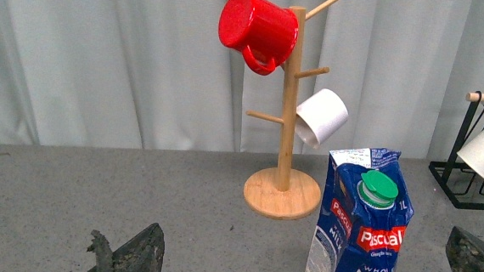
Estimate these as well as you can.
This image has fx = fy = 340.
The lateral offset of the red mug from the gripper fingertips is 2.4cm to the left.
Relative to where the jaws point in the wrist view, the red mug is 2.0cm up.
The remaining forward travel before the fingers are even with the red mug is 32.2cm.
